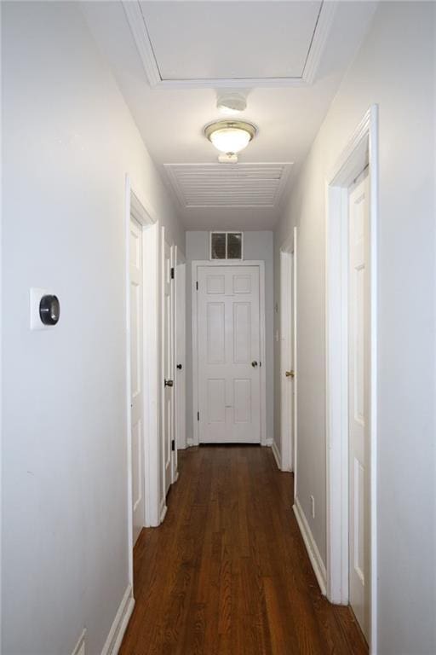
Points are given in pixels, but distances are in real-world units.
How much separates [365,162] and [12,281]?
1434mm

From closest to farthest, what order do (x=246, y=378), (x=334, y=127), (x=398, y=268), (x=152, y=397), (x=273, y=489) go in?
1. (x=398, y=268)
2. (x=334, y=127)
3. (x=152, y=397)
4. (x=273, y=489)
5. (x=246, y=378)

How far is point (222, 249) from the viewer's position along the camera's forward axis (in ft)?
16.0

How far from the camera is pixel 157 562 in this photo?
2475 millimetres

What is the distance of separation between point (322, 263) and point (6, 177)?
1.68 metres

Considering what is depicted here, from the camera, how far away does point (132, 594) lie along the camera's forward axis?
2088 millimetres

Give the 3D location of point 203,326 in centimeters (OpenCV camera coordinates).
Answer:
(-17, -1, 490)

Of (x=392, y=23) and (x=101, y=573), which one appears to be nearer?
(x=392, y=23)

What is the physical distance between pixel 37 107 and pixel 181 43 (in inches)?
30.6

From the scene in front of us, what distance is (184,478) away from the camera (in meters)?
3.86

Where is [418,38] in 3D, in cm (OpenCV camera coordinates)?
(50, -72, 108)

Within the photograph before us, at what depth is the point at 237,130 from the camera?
2.23 m

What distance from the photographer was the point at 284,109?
2107mm

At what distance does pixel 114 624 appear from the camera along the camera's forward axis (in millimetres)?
1787

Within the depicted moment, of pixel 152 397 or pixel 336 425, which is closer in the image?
pixel 336 425

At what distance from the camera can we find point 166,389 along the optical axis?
3.35m

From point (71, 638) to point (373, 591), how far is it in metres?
0.97

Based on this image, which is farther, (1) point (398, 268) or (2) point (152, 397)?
(2) point (152, 397)

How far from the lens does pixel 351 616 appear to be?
1990 mm

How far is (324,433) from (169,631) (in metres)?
1.15

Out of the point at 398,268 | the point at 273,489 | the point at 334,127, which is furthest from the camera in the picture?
the point at 273,489

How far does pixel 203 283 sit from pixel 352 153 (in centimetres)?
327

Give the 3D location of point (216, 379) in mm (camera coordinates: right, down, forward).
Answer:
(-15, 587, 4891)
